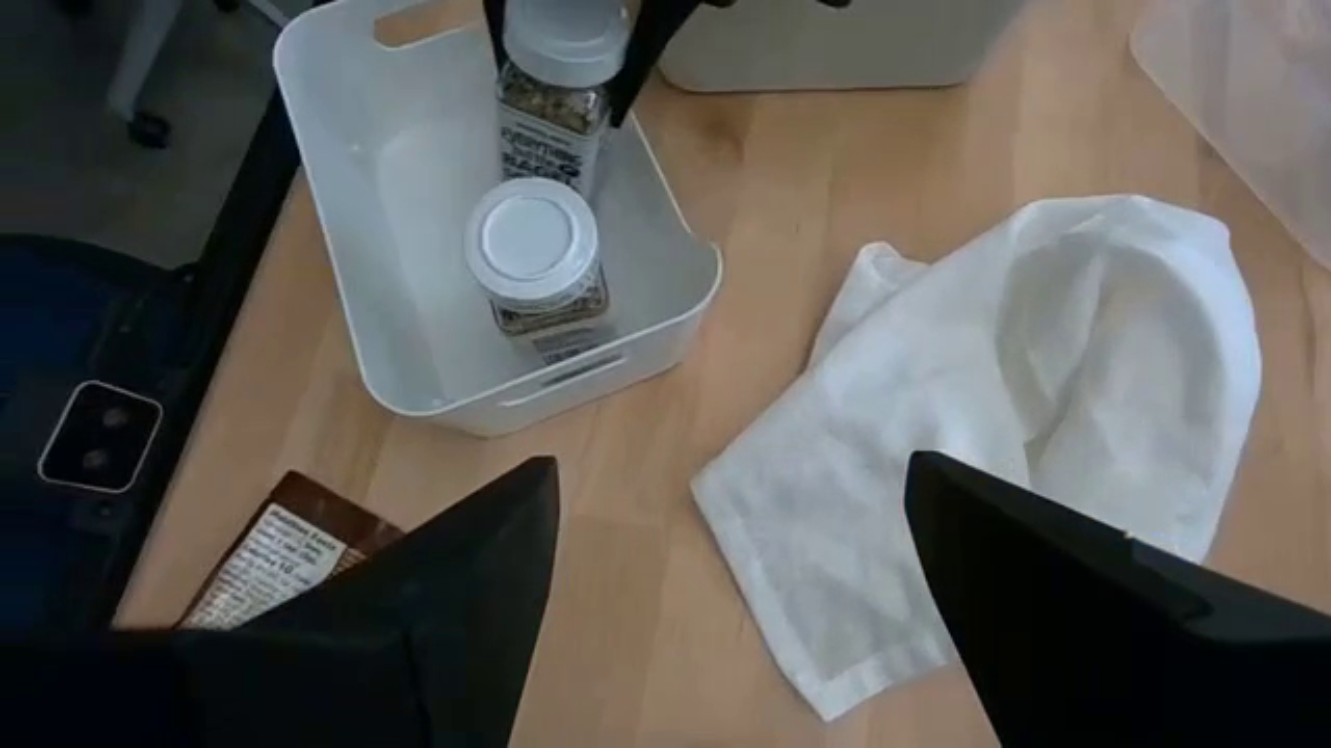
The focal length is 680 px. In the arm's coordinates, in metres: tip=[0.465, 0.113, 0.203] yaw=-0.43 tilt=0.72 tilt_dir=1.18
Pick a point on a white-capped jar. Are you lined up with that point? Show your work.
White-capped jar: at (533, 239)
Spot straight below the gripper: (702, 577)
Offset right in the image ~ -0.055 m
Offset up in the image ~ 0.099 m
Image right, in the arm's axes = (cos(yaw), sin(yaw)) = (cos(-0.43), sin(-0.43)) = (0.909, -0.417)
Image up, in the arm's axes = (-sin(yaw), cos(yaw)) = (0.417, 0.909)
Move = offset right * image right + offset up * image up = -0.055 * (0.909, -0.417) + 0.099 * (0.417, 0.909) = (-0.009, 0.113) m
New position = tip + move = (0.465, 0.113) + (-0.009, 0.113) = (0.456, 0.226) m
Length of the move = sqrt((-0.009)**2 + 0.113**2) = 0.113 m
Lined up (within 0.02 m)? 0.113 >= 0.02, so no
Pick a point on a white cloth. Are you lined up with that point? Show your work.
White cloth: at (1051, 356)
Spot straight below the gripper: (702, 577)
Offset right in the image ~ 0.153 m
Offset up in the image ~ 0.089 m
Image right, in the arm's axes = (cos(yaw), sin(yaw)) = (cos(-0.43), sin(-0.43)) = (0.909, -0.417)
Image up, in the arm's axes = (-sin(yaw), cos(yaw)) = (0.417, 0.909)
Move = offset right * image right + offset up * image up = 0.153 * (0.909, -0.417) + 0.089 * (0.417, 0.909) = (0.176, 0.017) m
New position = tip + move = (0.465, 0.113) + (0.176, 0.017) = (0.641, 0.130) m
Length of the move = sqrt(0.176**2 + 0.017**2) = 0.177 m
Lined up (within 0.02 m)? 0.177 >= 0.02, so no
